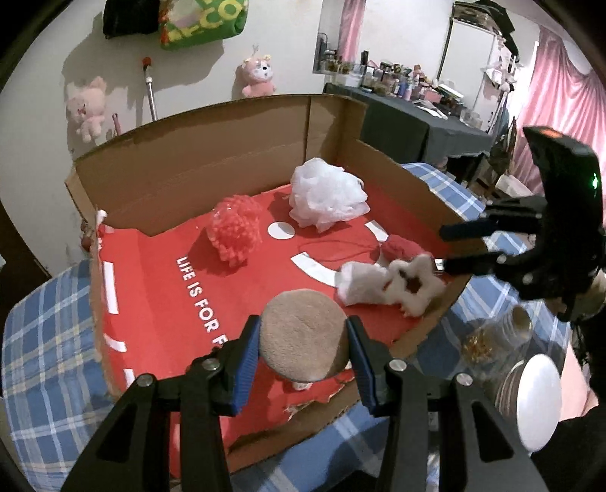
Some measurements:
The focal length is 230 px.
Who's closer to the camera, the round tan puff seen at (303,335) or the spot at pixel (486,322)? round tan puff seen at (303,335)
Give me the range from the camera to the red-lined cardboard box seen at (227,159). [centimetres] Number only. 24.5
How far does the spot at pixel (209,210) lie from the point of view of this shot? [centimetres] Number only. 28.1
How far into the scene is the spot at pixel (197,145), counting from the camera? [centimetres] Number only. 20.9
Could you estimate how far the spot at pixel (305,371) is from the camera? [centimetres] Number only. 9.6
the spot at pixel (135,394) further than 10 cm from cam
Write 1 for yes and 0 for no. 0
